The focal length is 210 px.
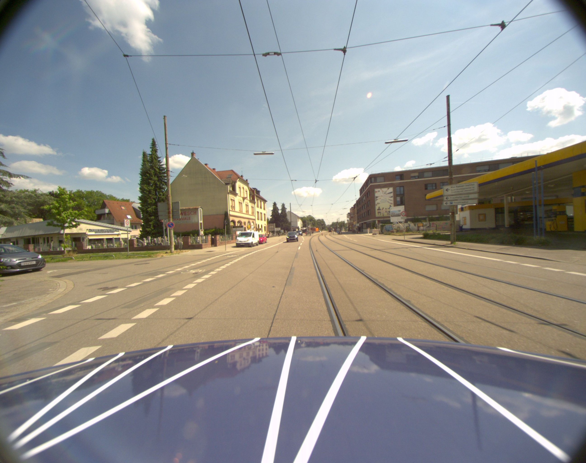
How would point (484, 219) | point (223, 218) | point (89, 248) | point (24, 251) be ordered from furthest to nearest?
point (223, 218) > point (484, 219) > point (89, 248) > point (24, 251)

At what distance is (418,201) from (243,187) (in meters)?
47.6

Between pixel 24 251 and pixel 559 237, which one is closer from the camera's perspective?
pixel 24 251

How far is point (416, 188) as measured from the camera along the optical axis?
57759 millimetres

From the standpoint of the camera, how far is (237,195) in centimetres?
4101

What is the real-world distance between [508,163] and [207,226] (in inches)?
2904

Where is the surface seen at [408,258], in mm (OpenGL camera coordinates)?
(5965, -1278, -10733)

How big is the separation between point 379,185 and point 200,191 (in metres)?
48.4

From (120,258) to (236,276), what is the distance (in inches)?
548

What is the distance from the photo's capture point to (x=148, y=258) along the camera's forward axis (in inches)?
623

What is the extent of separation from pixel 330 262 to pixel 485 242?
41.8 ft

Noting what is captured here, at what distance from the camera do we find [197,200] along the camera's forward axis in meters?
37.7

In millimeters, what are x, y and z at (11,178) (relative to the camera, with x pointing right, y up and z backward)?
(-64177, 12650, -46709)

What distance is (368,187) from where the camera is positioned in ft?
216

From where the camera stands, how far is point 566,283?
5.45 m

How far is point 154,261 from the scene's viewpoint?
1390 cm

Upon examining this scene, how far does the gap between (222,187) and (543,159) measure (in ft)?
123

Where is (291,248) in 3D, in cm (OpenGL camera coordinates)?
(-24, -142, -2021)

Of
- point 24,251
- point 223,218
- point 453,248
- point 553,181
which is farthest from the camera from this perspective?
point 223,218

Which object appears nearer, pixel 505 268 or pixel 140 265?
pixel 505 268

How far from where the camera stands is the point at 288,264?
10202 millimetres

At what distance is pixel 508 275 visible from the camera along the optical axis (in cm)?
648

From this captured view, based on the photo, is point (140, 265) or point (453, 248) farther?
point (453, 248)
